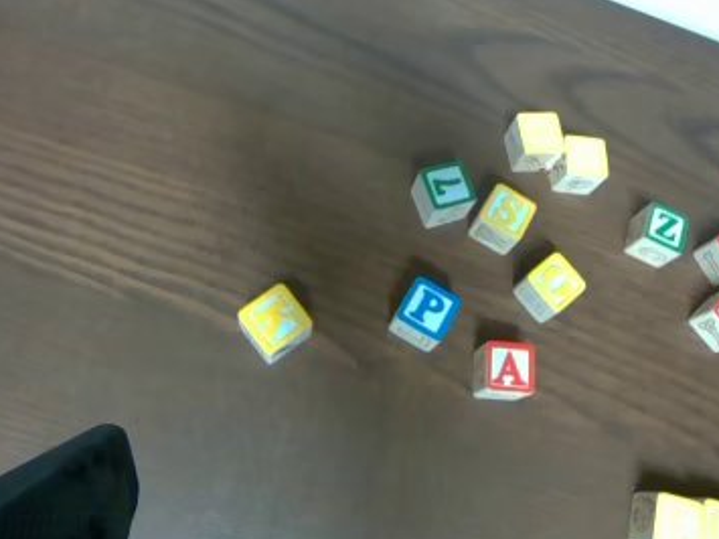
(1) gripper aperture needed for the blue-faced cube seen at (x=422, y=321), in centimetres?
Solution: 3.2 centimetres
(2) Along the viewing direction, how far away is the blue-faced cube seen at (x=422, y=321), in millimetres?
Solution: 382 millimetres
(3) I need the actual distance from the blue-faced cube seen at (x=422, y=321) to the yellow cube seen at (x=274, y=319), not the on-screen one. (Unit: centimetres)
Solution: 8.3 centimetres
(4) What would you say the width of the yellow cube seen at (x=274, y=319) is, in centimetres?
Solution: 3.2 centimetres
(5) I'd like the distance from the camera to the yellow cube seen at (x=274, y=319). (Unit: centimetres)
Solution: 36.1 centimetres
